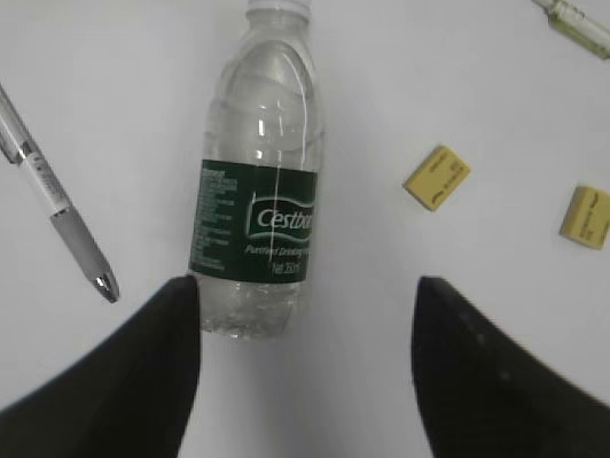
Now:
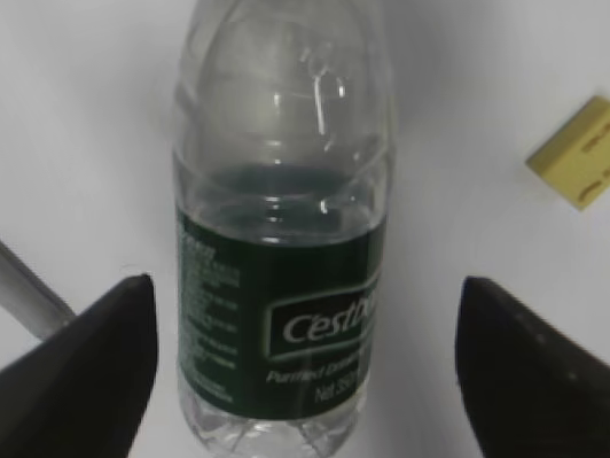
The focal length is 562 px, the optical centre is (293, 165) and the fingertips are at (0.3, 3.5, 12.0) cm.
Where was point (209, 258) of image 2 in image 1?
[221, 177]
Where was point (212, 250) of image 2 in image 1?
[223, 172]
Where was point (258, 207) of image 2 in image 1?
[252, 147]
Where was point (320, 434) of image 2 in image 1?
[275, 305]
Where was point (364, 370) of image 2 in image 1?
[302, 273]
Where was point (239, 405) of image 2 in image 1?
[228, 271]
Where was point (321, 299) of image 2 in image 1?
[279, 201]
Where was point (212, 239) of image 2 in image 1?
[224, 165]
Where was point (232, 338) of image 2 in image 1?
[228, 224]
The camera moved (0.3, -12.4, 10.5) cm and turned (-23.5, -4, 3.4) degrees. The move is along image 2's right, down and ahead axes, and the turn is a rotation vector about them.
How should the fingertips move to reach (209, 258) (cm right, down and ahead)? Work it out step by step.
Same point in image 1: (221, 177)
Lens distortion: small
Without the rotation = (221, 177) rotated by (23.5, 4, -3.4) degrees = (251, -61)
Shift in y = -61 - 258 = -319 px
Pixels from centre = -61 - 165 = -226 px
Depth = (focal length · move down - pixels from centre · move ahead) / shift = (562 · (-12.4) - (-226) · 10.5) / (-319) = (-6968.8 - (-2373)) / (-319) = -4595.8 / (-319) = 14.4 cm
Right of the camera = (x - centre x) · depth / focal length = (209 - 293) · 14.4 / 562 = -2.2 cm
Down from the camera = (y - centre y) · depth / focal length = (258 - 165) · 14.4 / 562 = 2.4 cm
Offset = (right, down, depth) - fingertips = (-2.2, 2.4, 14.4) - (0.3, 3.5, 12.0) = (-2.5, -1.1, 2.4) cm
Would closing now pinch that exact spot? no
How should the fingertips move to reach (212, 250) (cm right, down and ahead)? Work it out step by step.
Same point in image 1: (223, 172)
Lens distortion: small
Without the rotation = (223, 172) rotated by (23.5, 4, -3.4) degrees = (252, -67)
Shift in y = -67 - 250 = -317 px
Pixels from centre = -67 - 165 = -232 px
Depth = (focal length · move down - pixels from centre · move ahead) / shift = (562 · (-12.4) - (-232) · 10.5) / (-317) = (-6968.8 - (-2436)) / (-317) = -4532.8 / (-317) = 14.3 cm
Right of the camera = (x - centre x) · depth / focal length = (212 - 293) · 14.3 / 562 = -2.1 cm
Down from the camera = (y - centre y) · depth / focal length = (250 - 165) · 14.3 / 562 = 2.2 cm
Offset = (right, down, depth) - fingertips = (-2.1, 2.2, 14.3) - (0.3, 3.5, 12.0) = (-2.4, -1.3, 2.3) cm
Would closing now pinch that exact spot? no
